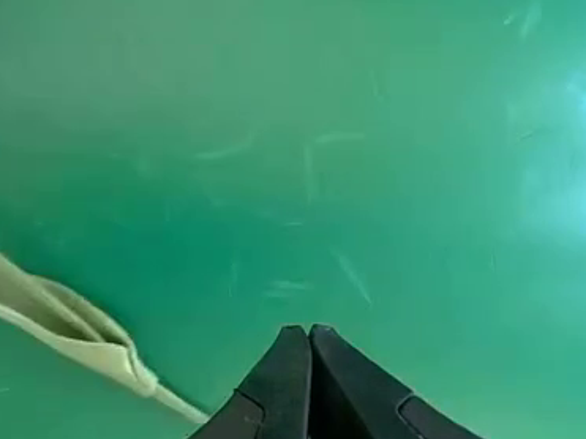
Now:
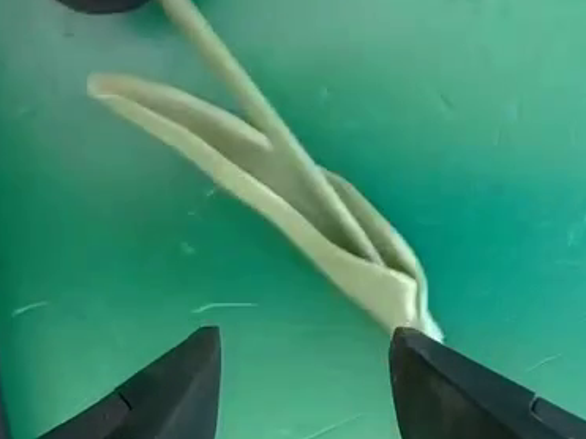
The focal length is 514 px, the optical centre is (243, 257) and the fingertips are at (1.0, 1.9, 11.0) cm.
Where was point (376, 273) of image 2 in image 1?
[99, 348]
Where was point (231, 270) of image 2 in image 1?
out of view
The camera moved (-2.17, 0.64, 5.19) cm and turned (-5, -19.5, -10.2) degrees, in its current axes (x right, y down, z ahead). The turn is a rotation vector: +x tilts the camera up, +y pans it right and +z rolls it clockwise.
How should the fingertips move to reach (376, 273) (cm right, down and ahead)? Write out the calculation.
In image 1: (99, 348)
Lens distortion: small
Without the rotation = (99, 348) rotated by (5, 19.5, 10.2) degrees = (268, 289)
Shift in x = 268 - 376 = -108 px
Pixels from centre = 268 - 243 = 25 px
Depth = (focal length * move right - pixels from centre * move ahead) / shift = (514 * (-2.17) - 25 * 5.19) / (-108) = (-1115.38 - 129.75) / (-108) = -1245.13 / (-108) = 11.5 cm
Right of the camera = (x - centre x) * depth / focal length = (376 - 243) * 11.5 / 514 = 3.0 cm
Down from the camera = (y - centre y) * depth / focal length = (273 - 257) * 11.5 / 514 = 0.4 cm
From the fingertips = (right, down, depth) - fingertips = (3.0, 0.4, 11.5) - (1.0, 1.9, 11.0) = (2.0, -1.5, 0.5) cm
Between the fingers? maybe
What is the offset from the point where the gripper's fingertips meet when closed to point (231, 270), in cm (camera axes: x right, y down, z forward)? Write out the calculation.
In image 1: out of view, so can't triangulate
Estimated depth: about 13.1 cm
Right of the camera = (x - centre x) * depth / focal length = (231 - 243) * 13.1 / 514 = -0.3 cm
Down from the camera = (y - centre y) * depth / focal length = (270 - 257) * 13.1 / 514 = 0.3 cm
From the fingertips = (right, down, depth) - fingertips = (-0.3, 0.3, 13.1) - (1.0, 1.9, 11.0) = (-1.3, -1.6, 2.1) cm
Between the fingers? no
